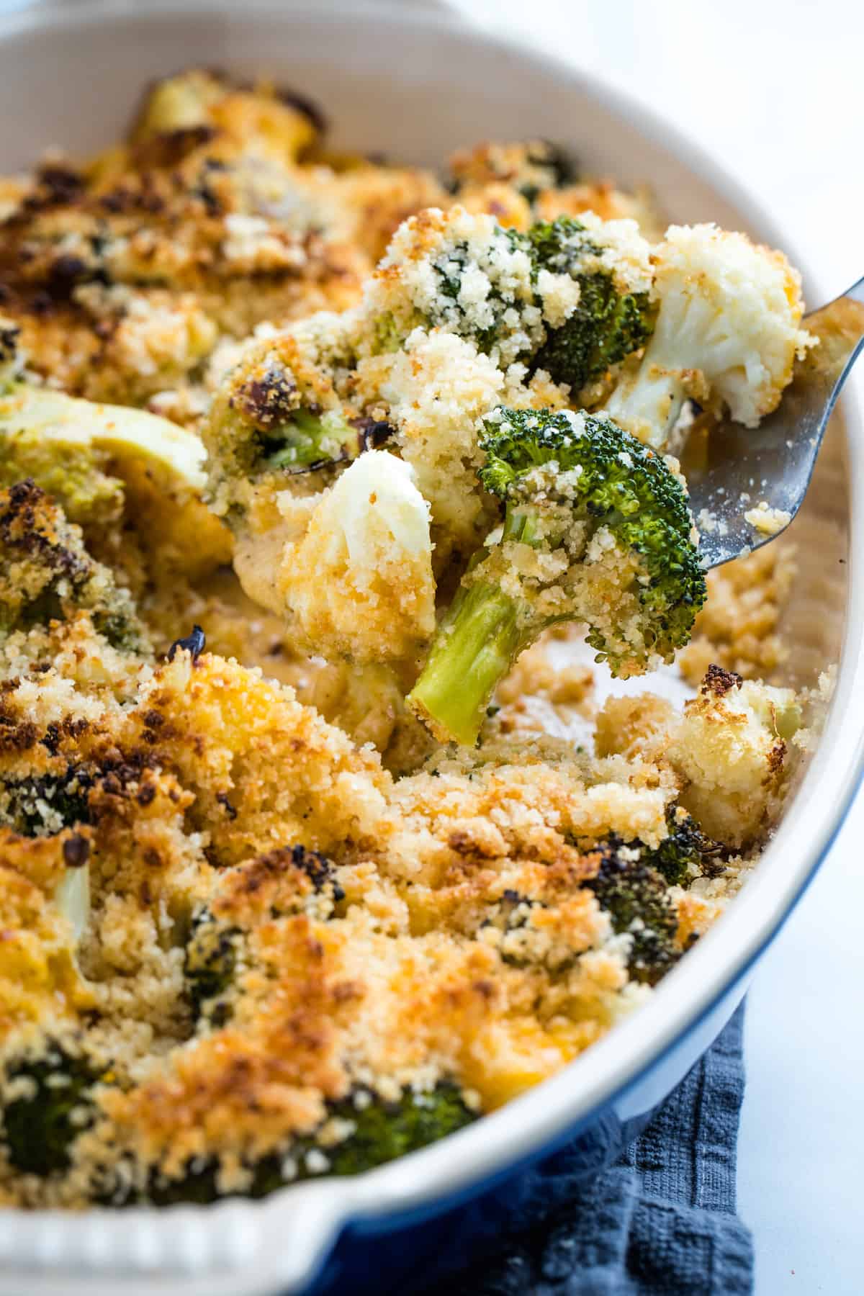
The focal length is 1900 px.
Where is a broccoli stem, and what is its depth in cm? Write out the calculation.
Pixel: (468, 661)
Opposite edges: (438, 738), (497, 587)
Size in pixels = √((497 − 438)² + (738 − 587)²) = 162 px
Real size ≈ 2.4 cm
Depth = focal length × real size / size in pixels = 1900 × 2.4 / 162 = 28.1 cm
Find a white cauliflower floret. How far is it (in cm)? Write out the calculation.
Pixel: (714, 333)
Opposite edges: (654, 447), (760, 248)
Size in pixels = √((760 − 654)² + (447 − 248)²) = 225 px
Real size ≈ 3.6 cm
Depth = focal length × real size / size in pixels = 1900 × 3.6 / 225 = 30.4 cm
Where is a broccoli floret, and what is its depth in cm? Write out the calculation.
Pixel: (564, 561)
Opposite edges: (439, 738), (644, 447)
Size in pixels = √((644 − 439)² + (738 − 447)²) = 356 px
Real size ≈ 5.3 cm
Depth = focal length × real size / size in pixels = 1900 × 5.3 / 356 = 28.3 cm
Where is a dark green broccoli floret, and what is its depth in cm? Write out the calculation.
Pixel: (341, 1156)
Opposite edges: (147, 1198), (465, 1104)
Size in pixels = √((465 − 147)² + (1198 − 1104)²) = 332 px
Real size ≈ 4.1 cm
Depth = focal length × real size / size in pixels = 1900 × 4.1 / 332 = 23.5 cm
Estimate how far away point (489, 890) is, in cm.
26.3
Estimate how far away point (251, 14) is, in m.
0.425
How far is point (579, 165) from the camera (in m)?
0.416
